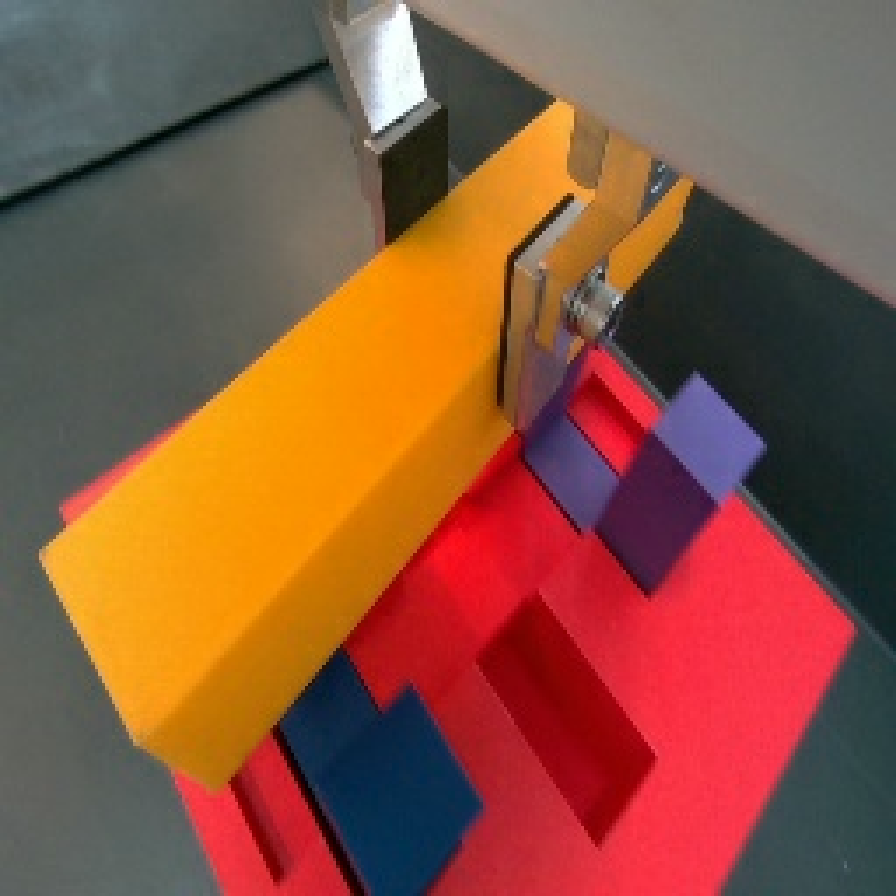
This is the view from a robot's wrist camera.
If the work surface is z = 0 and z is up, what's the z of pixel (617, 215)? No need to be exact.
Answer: Approximately 7 inches.
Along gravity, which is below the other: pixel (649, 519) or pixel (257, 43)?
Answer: Pixel (257, 43).
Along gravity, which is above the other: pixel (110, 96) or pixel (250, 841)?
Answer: Pixel (250, 841).
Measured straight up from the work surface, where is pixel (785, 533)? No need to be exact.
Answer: Approximately 0 inches.
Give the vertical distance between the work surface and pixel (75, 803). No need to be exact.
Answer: Approximately 0 inches.
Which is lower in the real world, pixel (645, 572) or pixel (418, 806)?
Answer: Pixel (645, 572).
